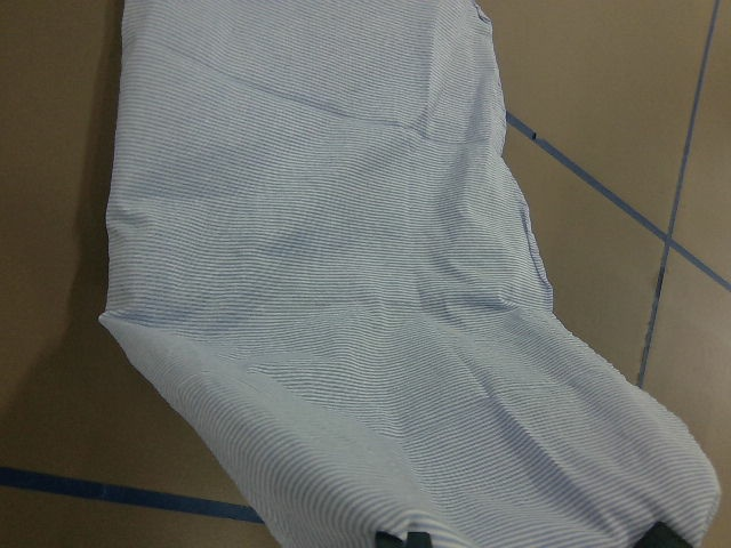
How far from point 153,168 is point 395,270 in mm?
181

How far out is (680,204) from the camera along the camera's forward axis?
2.260ft

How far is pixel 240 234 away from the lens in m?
0.342

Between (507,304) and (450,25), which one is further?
(450,25)

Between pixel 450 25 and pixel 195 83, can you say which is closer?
pixel 195 83

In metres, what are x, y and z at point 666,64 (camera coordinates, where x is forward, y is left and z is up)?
(0.675, -0.383, 0.272)

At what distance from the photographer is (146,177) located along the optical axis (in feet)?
1.072

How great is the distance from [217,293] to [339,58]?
19.9 cm

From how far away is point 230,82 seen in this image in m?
0.352

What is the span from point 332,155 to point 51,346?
0.218 metres

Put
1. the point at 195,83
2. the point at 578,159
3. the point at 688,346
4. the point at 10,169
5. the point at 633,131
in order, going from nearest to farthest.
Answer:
1. the point at 10,169
2. the point at 195,83
3. the point at 578,159
4. the point at 633,131
5. the point at 688,346

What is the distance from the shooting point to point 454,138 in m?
0.457

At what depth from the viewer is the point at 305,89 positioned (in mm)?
380

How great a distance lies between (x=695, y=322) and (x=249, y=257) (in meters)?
0.632

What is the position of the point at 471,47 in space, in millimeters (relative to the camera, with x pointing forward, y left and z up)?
(482, -95, 209)

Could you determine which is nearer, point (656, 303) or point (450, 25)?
point (450, 25)

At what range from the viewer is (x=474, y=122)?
0.472m

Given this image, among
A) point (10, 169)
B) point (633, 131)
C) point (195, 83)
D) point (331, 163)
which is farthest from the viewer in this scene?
point (633, 131)

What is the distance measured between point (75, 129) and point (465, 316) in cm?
29.5

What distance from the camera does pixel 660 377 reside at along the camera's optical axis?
660mm

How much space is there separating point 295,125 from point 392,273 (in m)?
0.128

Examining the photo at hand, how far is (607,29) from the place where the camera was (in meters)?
0.607

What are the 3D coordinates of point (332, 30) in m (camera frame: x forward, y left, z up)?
(0.397, 0.025, 0.185)
